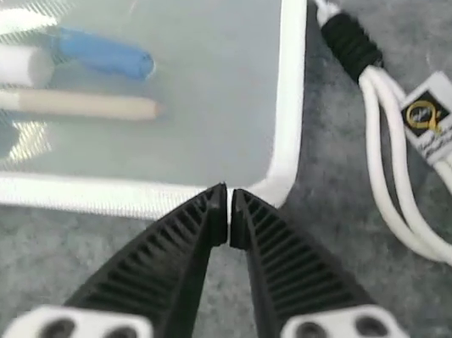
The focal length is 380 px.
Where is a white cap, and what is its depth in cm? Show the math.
Pixel: (25, 66)
Opposite edges: (14, 84), (18, 46)
Size in the image = √((18 - 14)² + (84 - 46)²) = 38 px
Real size ≈ 1.8 cm
Distance = focal length · real size / size in the image = 380 · 1.8 / 38 = 18.0 cm
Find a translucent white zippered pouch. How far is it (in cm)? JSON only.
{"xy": [141, 70], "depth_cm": 18.3}
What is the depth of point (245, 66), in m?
0.19
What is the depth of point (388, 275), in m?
0.15
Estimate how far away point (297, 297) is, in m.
0.08
